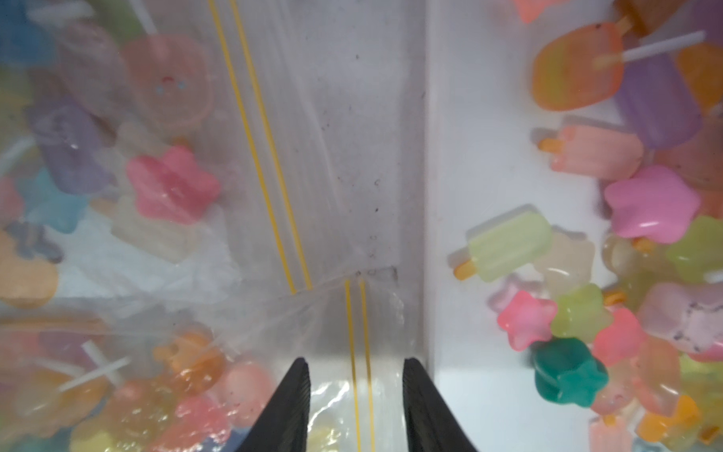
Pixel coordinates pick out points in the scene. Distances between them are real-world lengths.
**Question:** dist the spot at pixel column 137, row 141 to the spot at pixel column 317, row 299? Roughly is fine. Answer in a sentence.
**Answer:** My estimate is 7 centimeters.

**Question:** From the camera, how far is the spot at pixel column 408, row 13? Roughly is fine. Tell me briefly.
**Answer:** Around 8 centimeters.

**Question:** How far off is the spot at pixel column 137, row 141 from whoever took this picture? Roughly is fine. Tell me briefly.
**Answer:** Estimated at 8 centimeters.

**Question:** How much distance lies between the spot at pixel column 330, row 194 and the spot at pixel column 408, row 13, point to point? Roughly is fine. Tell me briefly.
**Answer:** Best guess: 6 centimeters.

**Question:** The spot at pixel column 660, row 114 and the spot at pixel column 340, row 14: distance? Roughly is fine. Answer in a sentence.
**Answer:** They're about 10 centimeters apart.

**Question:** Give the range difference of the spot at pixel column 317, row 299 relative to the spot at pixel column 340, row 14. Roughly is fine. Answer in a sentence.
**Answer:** It's 2 centimeters deeper.

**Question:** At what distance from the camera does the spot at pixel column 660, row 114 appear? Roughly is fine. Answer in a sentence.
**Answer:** The depth is 8 centimeters.

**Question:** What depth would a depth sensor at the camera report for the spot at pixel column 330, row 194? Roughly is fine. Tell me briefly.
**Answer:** Depth: 9 centimeters.

